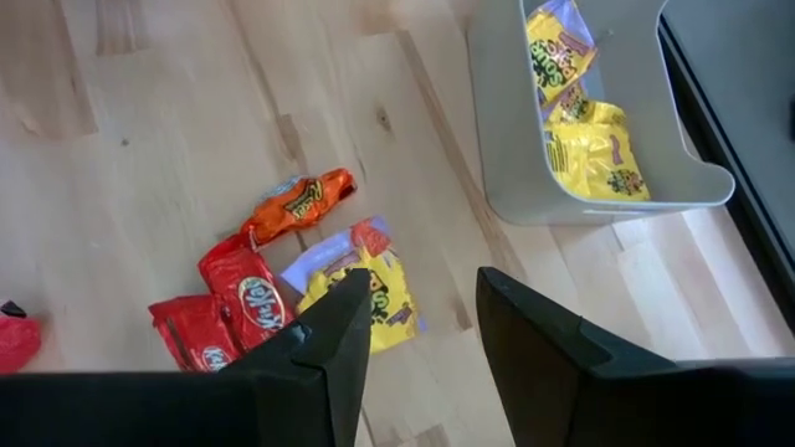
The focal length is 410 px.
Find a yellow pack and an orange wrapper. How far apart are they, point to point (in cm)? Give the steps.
Yellow pack: at (591, 159), depth ≈ 29.8 cm
Orange wrapper: at (302, 199), depth ≈ 24.1 cm
Gap across the image ≈ 20.3 cm
Depth gap = 29.8 - 24.1 = 5.7 cm
Straight-line distance = √(gap across the image² + depth gap²) = √(20.3² + 5.7²) = 21.1 cm
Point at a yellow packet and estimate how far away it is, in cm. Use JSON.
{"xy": [395, 318], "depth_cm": 24.6}
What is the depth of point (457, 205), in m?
0.286
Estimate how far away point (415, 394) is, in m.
0.248
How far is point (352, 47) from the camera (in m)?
0.294
